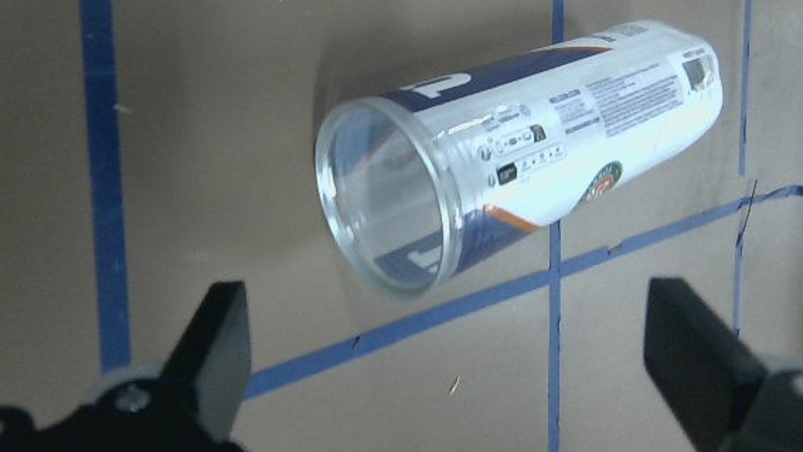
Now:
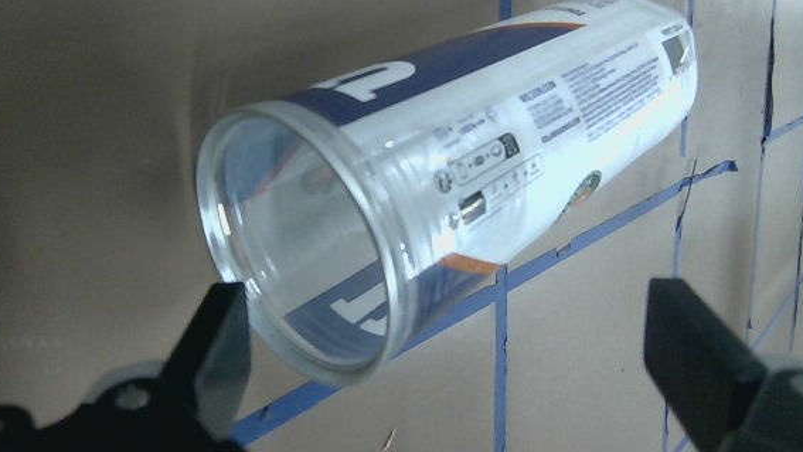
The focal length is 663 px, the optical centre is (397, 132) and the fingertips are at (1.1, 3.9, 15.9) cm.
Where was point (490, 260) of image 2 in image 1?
[521, 216]
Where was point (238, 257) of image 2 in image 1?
[341, 212]
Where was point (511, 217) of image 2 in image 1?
[539, 186]
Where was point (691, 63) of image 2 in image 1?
[713, 81]
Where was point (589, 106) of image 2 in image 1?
[609, 110]
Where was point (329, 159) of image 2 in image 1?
[406, 134]
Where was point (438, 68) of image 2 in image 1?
[488, 77]
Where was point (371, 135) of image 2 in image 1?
[436, 119]
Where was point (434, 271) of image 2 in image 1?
[476, 217]
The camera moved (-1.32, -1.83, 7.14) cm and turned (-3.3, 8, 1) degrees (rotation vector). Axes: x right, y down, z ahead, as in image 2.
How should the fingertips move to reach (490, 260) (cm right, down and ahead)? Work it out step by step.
Match in image 1: (521, 216)
Lens distortion: small
Corrected for the turn = (521, 216) rotated by (3.3, -8, -1) degrees = (428, 175)
Parallax in y = 175 - 260 = -85 px
Pixels from centre = 175 - 132 = 43 px
Depth = (focal length × move down - pixels from centre × move ahead) / parallax = (663 × (-1.83) - 43 × 7.14) / (-85) = (-1213.29 - 307.02) / (-85) = -1520.31 / (-85) = 17.9 cm
Right of the camera = (x - centre x) × depth / focal length = (490 - 397) × 17.9 / 663 = 2.5 cm
Down from the camera = (y - centre y) × depth / focal length = (260 - 132) × 17.9 / 663 = 3.5 cm
From the fingertips = (right, down, depth) - fingertips = (2.5, 3.5, 17.9) - (1.1, 3.9, 15.9) = (1.4, -0.4, 2.0) cm
Between the fingers? no
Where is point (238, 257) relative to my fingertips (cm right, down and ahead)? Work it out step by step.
Match in image 1: (341, 212)
Lens distortion: small
Corrected for the turn = (341, 212) rotated by (3.3, -8, -1) degrees = (248, 177)
Parallax in y = 177 - 257 = -80 px
Pixels from centre = 177 - 132 = 45 px
Depth = (focal length × move down - pixels from centre × move ahead) / parallax = (663 × (-1.83) - 45 × 7.14) / (-80) = (-1213.29 - 321.3) / (-80) = -1534.59 / (-80) = 19.2 cm
Right of the camera = (x - centre x) × depth / focal length = (238 - 397) × 19.2 / 663 = -4.6 cm
Down from the camera = (y - centre y) × depth / focal length = (257 - 132) × 19.2 / 663 = 3.6 cm
From the fingertips = (right, down, depth) - fingertips = (-4.6, 3.6, 19.2) - (1.1, 3.9, 15.9) = (-5.7, -0.3, 3.3) cm
Between the fingers? no
